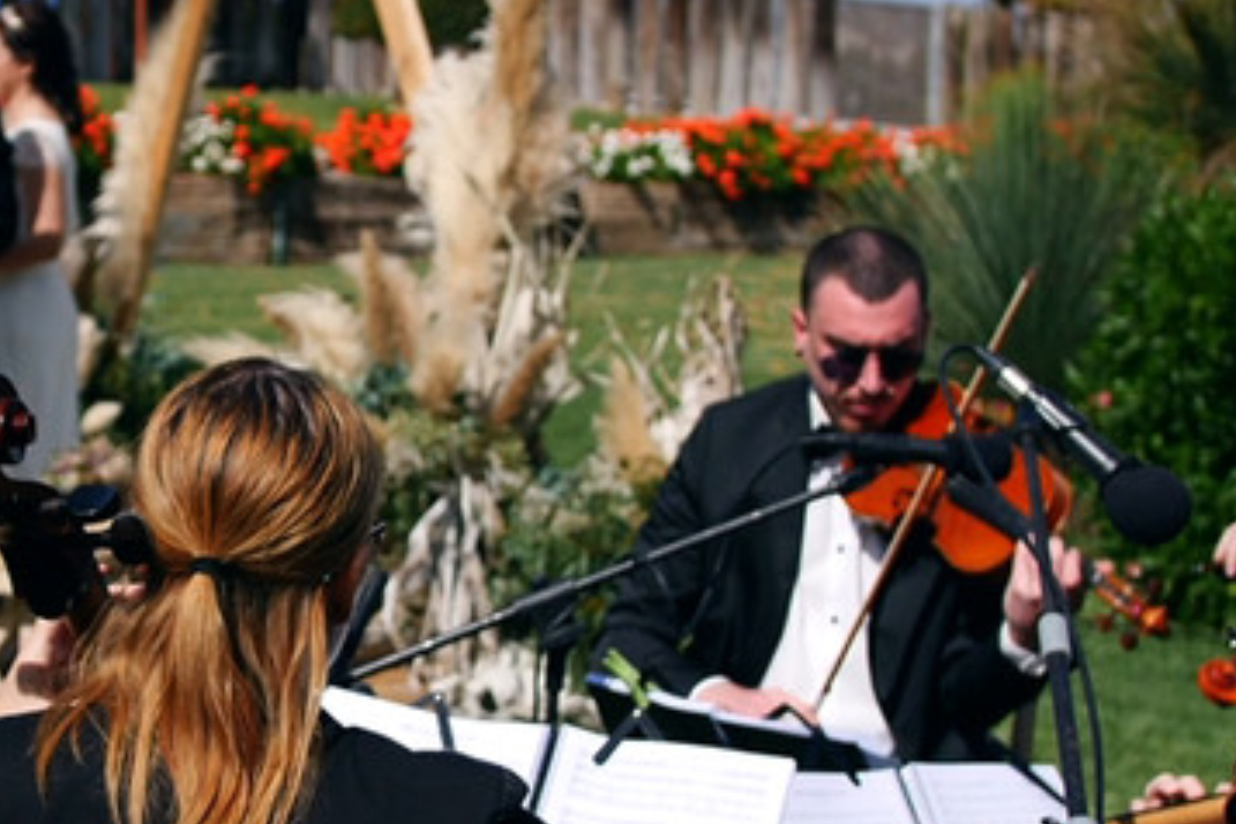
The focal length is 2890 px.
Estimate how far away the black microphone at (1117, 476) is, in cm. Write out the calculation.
Edges: (983, 346), (1159, 544)
Physical size across the line of sight: about 28.0 cm
Size in the image = sqrt((1159 - 983)^2 + (544 - 346)^2) = 265 px
Distance = focal length * physical size / size in the image = 2890 * 28.0 / 265 = 305.4 cm
